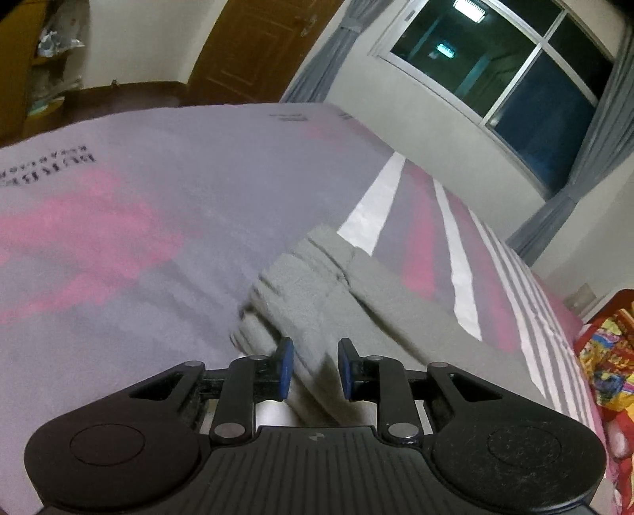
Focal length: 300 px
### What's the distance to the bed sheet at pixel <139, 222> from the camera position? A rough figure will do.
192 mm.

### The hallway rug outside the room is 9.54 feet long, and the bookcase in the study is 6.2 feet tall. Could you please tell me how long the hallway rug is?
9.54 feet

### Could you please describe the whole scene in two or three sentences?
The view is a tilted look across a bed with a purple, pink and white sheet, with a grey cloth folded on top and a black gripper in the foreground. Behind the bed are pale walls, a brown door and a window with grey curtains. Something brightly patterned in red and yellow is at the right edge.

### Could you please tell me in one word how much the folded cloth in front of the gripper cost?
Unknown

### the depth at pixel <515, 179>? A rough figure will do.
1508 mm.

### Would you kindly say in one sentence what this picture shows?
A black two-fingered gripper is positioned near a folded grey cloth lying on a bed.

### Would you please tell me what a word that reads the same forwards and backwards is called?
It is called a palindrome.

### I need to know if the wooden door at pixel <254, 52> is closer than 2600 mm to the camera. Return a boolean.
True

